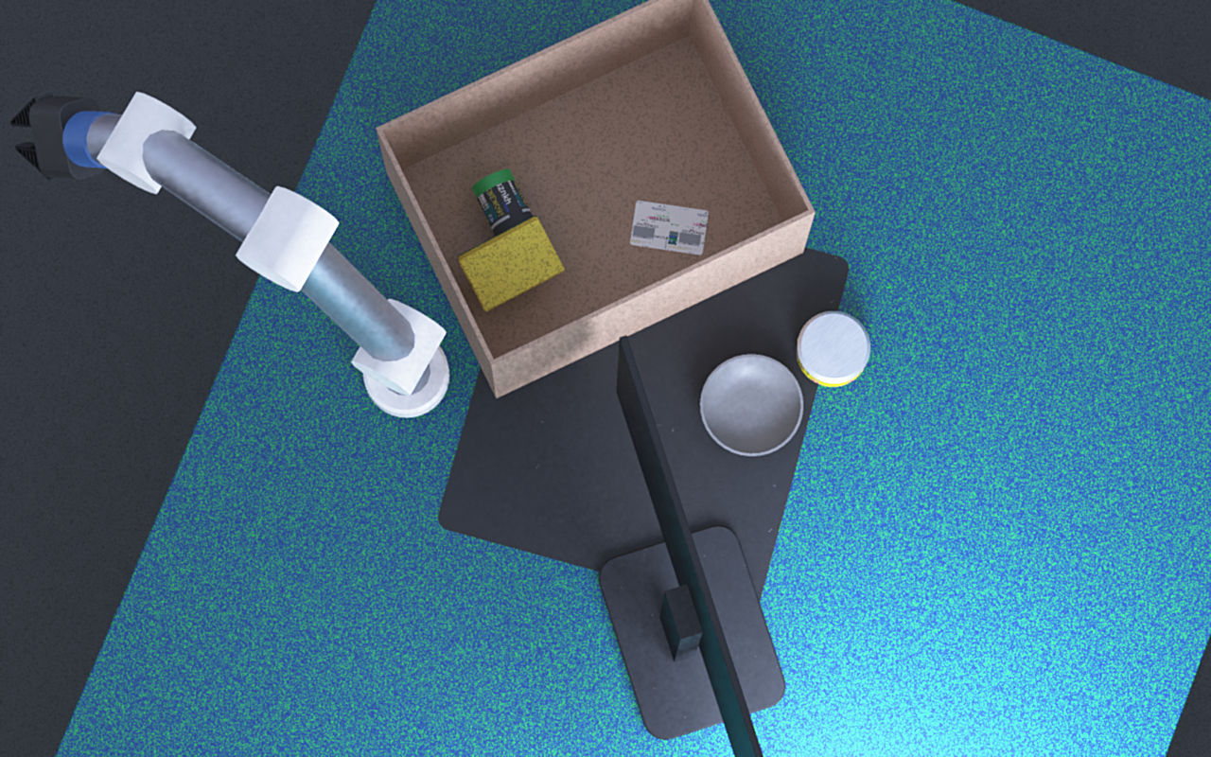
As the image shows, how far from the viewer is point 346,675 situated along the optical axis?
13.359 feet

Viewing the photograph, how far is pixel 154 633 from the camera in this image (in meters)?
4.078

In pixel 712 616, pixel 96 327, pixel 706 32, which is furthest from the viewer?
pixel 96 327

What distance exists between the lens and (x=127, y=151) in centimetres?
374.5

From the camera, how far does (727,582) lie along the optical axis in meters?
4.082

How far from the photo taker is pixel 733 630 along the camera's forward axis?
4.072 meters

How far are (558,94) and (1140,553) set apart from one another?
868mm

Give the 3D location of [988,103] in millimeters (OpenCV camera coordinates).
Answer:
(454, -326, 4192)

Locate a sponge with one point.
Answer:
(510, 263)

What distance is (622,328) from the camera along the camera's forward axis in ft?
13.373

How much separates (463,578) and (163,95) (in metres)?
1.101

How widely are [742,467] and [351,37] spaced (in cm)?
109.8

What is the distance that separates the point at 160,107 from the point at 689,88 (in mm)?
721

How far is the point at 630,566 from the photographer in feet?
13.400

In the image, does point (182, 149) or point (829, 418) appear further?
point (829, 418)

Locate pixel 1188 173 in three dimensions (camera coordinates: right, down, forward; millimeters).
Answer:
(690, -242, 4179)

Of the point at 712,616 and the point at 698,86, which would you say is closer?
the point at 712,616

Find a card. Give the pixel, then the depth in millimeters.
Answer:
(669,227), 4159 millimeters

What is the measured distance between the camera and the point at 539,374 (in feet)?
13.478
